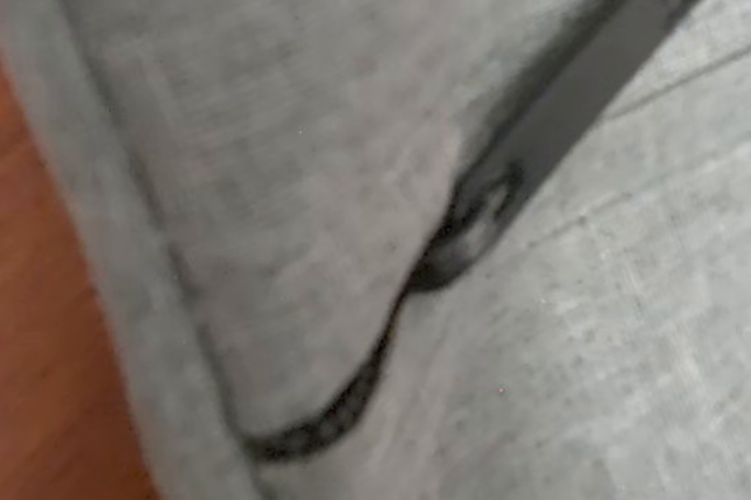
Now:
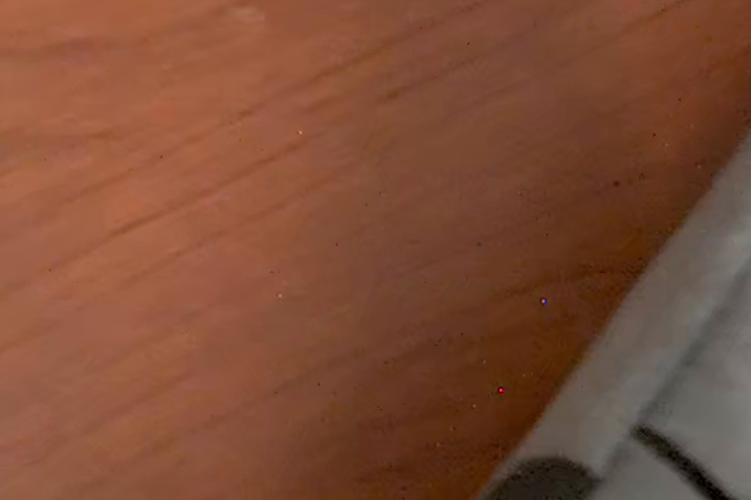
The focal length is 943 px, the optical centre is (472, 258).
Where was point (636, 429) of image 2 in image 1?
moved
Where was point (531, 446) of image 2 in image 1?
moved
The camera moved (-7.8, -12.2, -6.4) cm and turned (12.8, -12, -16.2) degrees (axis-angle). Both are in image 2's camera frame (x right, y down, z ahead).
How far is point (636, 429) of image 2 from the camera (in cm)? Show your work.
Match in image 1: it moved, so can't triangulate
Estimated depth ≈ 11.7 cm
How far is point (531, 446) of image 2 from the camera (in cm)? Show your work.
Match in image 1: it moved, so can't triangulate
Estimated depth ≈ 12.1 cm
